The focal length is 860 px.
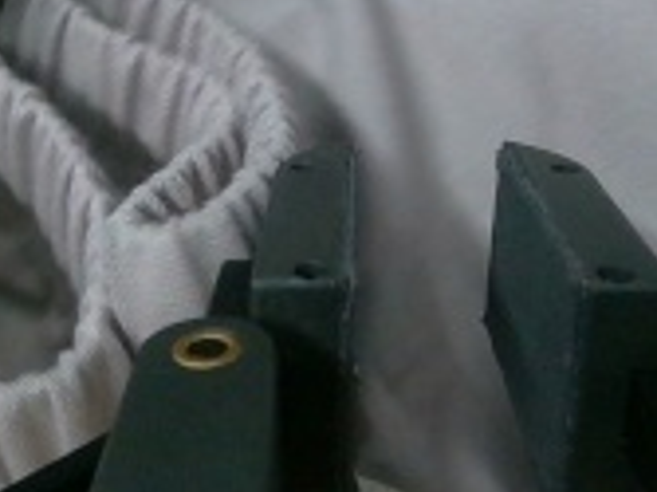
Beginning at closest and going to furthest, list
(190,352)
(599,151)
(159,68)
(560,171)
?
1. (190,352)
2. (560,171)
3. (599,151)
4. (159,68)

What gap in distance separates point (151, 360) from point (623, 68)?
11.3 centimetres

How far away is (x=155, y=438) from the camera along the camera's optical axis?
63mm

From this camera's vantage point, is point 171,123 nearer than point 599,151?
No

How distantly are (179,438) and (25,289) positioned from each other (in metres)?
0.113

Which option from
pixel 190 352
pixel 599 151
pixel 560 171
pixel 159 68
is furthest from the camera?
pixel 159 68

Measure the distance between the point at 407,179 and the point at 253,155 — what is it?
0.029 meters

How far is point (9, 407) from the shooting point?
105 millimetres

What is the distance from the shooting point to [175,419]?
65mm

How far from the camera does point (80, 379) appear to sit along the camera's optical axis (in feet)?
0.354

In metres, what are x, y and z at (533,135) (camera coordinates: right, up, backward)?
(0.036, 0.019, -0.148)

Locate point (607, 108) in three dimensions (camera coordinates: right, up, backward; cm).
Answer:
(4.9, 2.4, -14.7)

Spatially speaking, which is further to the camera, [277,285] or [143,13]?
[143,13]

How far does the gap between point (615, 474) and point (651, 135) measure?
0.076 m

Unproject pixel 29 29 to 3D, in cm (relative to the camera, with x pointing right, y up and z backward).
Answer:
(-5.9, 4.3, -16.7)

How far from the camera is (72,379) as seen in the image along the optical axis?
0.108m

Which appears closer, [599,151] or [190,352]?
[190,352]

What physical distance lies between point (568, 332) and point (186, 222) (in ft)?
0.179

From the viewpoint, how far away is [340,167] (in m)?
0.100

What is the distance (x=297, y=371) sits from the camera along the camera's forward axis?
0.256 feet

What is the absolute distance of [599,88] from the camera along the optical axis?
0.495 ft

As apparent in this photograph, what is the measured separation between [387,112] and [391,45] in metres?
0.016

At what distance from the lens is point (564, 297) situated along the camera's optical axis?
79 mm
